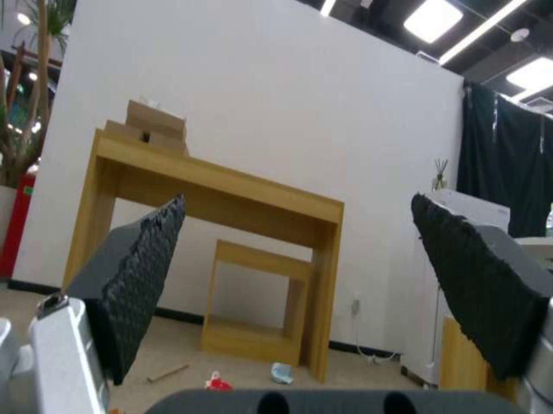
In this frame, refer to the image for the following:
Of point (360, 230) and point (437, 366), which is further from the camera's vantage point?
point (360, 230)

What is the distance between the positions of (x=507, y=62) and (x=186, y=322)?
6147 millimetres

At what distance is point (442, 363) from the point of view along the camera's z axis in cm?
151.9

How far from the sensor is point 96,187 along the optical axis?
1.39 m

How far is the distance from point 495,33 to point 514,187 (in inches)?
120.81

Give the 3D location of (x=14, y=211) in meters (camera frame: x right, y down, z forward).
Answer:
(-1.778, 0.035, 1.870)

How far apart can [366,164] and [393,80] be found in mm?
649

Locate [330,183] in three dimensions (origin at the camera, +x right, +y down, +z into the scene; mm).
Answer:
(439, -137, 2284)

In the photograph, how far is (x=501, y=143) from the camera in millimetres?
2680

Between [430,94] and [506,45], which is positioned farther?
[506,45]

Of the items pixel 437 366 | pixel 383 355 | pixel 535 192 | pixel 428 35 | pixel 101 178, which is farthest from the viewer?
pixel 428 35

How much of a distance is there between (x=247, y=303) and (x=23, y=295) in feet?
4.45

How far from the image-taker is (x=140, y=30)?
2012mm

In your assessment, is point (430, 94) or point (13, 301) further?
point (430, 94)

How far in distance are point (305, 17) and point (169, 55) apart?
1118 millimetres

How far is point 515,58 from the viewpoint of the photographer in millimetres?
4874

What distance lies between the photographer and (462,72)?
17.397 ft

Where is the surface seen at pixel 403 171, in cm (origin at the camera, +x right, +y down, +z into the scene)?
(111.3, -22.7, 245.1)

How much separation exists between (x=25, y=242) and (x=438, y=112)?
331.2 cm

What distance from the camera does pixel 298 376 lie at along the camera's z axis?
1476 mm

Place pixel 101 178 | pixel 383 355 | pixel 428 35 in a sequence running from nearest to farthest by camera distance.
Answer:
pixel 101 178 < pixel 383 355 < pixel 428 35

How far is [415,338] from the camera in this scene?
189.6 cm

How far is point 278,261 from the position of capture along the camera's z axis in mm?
1649
